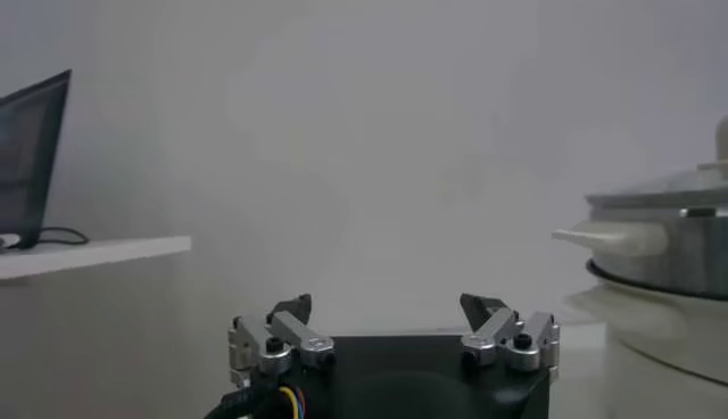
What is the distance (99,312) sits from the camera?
722mm

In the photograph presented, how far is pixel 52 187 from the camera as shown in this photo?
2.356 ft

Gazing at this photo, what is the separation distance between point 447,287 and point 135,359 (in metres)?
0.614

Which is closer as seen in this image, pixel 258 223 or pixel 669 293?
pixel 669 293

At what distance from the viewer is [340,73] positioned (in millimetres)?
651

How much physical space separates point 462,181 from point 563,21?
0.308 m

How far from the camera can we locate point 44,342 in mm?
739

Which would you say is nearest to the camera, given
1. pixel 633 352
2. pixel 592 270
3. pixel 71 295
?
pixel 633 352

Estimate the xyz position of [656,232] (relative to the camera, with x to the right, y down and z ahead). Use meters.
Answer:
(0.208, 0.014, 0.266)

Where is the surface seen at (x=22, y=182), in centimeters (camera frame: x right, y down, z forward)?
(-51.6, -4.5, 55.3)

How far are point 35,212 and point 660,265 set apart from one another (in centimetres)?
70.0

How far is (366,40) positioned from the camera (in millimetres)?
644

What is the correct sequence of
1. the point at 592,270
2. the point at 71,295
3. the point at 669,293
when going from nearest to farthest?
the point at 669,293
the point at 592,270
the point at 71,295

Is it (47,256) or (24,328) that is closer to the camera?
(47,256)

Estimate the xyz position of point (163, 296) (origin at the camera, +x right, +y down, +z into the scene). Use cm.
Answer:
(-38.9, 15.9, 70.6)

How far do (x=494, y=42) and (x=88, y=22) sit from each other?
0.739m

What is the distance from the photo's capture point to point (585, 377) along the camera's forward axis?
1.464ft

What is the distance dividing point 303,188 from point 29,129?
44.7 centimetres

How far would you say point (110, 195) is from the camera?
2.317 ft

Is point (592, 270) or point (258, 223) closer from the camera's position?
point (592, 270)

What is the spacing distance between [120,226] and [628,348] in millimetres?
804

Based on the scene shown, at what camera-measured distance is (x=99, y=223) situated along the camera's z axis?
711mm

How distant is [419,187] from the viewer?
0.648 metres
